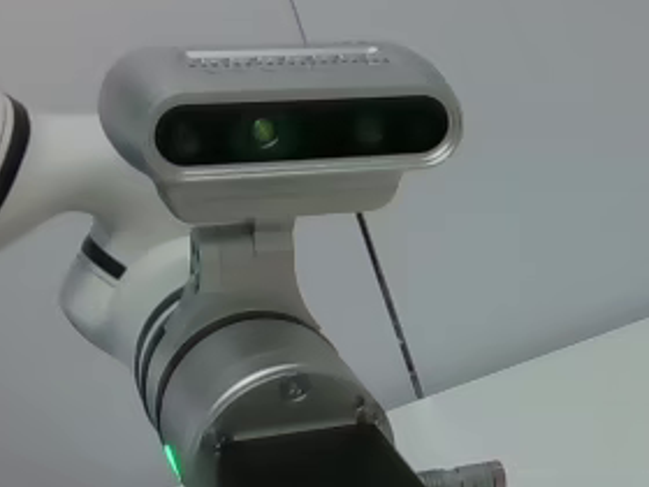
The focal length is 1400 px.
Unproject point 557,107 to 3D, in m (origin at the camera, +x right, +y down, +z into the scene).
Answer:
(0.138, -0.081, 0.834)

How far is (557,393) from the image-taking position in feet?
2.528

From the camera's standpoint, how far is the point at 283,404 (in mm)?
397

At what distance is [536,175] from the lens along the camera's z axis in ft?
2.758

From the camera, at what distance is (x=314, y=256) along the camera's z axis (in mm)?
838

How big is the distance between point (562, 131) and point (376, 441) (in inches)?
19.43

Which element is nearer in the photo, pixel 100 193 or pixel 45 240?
pixel 100 193

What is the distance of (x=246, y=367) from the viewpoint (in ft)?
1.333

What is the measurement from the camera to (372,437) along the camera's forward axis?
1.248 feet

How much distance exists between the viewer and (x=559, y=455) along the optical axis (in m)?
0.677

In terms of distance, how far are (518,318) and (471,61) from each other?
158 millimetres

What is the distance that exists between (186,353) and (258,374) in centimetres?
3.7

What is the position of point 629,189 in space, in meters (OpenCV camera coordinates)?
(0.185, -0.034, 0.846)

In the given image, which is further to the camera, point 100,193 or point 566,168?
point 566,168

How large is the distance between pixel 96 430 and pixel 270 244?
0.437 m

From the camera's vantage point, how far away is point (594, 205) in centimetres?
84.7

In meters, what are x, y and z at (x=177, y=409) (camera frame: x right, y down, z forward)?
(-0.043, 0.049, 0.417)

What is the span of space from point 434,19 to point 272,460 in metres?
0.491

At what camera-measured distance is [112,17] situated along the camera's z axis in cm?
80.0

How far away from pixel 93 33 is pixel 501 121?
0.236 meters
